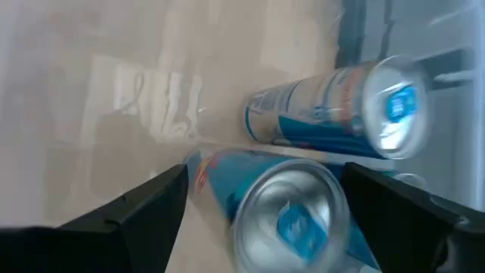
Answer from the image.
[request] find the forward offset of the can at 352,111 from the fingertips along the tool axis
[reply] 21 millimetres ahead.
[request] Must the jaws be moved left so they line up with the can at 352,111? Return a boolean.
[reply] False
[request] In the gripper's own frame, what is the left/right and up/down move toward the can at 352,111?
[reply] Move 44 millimetres to the right and 25 millimetres up.
